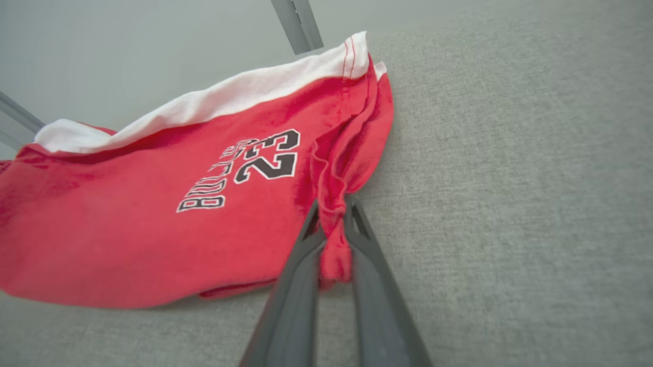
Question: which one closer to camera, the point at (436, 192) or the point at (76, 172)?
Answer: the point at (436, 192)

Question: Estimate the distance that separates the point at (436, 192) and the point at (219, 243). I need it in inches.
Answer: 4.1 inches

Question: Verify: the point at (209, 303) has smaller depth from the camera than the point at (267, 145).
Answer: yes

Question: the point at (219, 243) vs the point at (205, 123), which is further away
Answer: the point at (205, 123)

Question: How far back from the lens is the point at (205, 308) in inches?
Answer: 4.7 inches

Question: How far is the point at (267, 145) to the point at (205, 308) in inches?
Answer: 3.5 inches

